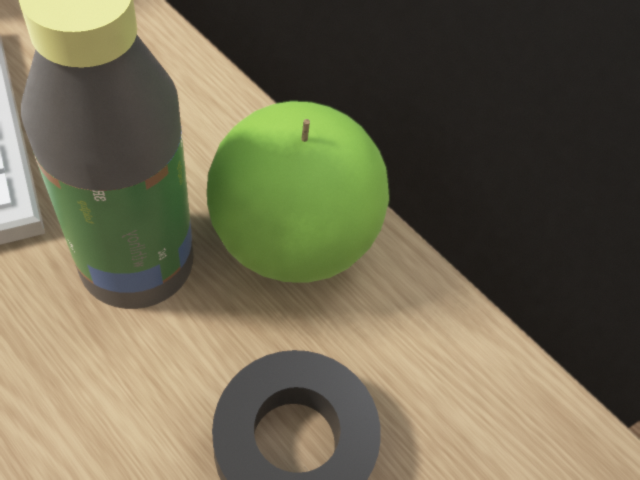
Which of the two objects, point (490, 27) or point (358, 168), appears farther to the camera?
point (490, 27)

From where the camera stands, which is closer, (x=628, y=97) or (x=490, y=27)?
(x=628, y=97)

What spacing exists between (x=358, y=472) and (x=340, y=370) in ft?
0.129

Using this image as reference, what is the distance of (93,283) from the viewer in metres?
0.299

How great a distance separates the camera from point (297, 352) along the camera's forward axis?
28.8 centimetres

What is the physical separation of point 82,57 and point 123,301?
128mm

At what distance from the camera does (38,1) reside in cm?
19.9

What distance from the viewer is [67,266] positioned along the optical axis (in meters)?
0.319

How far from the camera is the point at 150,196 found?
251 mm

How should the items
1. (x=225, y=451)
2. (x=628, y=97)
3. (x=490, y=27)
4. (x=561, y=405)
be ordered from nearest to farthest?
(x=225, y=451) → (x=561, y=405) → (x=628, y=97) → (x=490, y=27)

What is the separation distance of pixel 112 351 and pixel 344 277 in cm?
10.4

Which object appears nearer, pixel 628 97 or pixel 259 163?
pixel 259 163

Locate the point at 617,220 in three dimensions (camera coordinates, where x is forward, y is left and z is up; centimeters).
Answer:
(73.4, -29.6, 1.9)

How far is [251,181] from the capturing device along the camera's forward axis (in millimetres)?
275

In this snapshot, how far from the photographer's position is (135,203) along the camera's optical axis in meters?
0.249

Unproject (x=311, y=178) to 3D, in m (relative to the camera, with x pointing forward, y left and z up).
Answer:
(0.273, 0.003, 0.023)

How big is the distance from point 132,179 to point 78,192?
0.062 ft

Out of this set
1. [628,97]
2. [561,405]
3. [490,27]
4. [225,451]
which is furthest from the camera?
[490,27]

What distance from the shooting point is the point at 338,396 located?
0.280m

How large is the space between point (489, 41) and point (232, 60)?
21.10 inches

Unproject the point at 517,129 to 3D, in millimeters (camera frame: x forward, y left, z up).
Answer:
(770, -206, 115)

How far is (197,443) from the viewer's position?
0.934ft

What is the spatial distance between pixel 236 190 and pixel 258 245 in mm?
22
